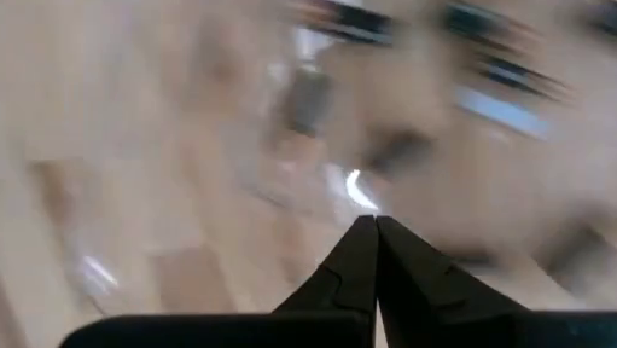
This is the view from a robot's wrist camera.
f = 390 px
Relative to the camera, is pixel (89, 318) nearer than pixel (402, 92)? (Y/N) N
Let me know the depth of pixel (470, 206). 19.3 centimetres
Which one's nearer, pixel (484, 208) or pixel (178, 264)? pixel (484, 208)
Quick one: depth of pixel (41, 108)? 21.0 centimetres
